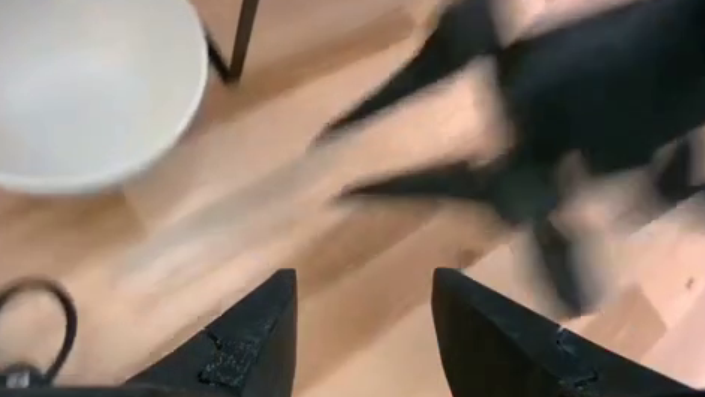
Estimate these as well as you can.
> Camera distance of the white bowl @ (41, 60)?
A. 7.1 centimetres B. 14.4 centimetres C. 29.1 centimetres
C. 29.1 centimetres
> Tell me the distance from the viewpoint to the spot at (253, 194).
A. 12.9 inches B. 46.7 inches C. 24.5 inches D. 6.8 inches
A. 12.9 inches
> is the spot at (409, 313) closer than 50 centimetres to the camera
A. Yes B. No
A. Yes
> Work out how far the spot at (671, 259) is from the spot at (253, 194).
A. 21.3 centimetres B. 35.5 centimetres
B. 35.5 centimetres
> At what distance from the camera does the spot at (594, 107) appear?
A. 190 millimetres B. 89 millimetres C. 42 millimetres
A. 190 millimetres
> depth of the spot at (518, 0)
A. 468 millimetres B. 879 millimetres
A. 468 millimetres
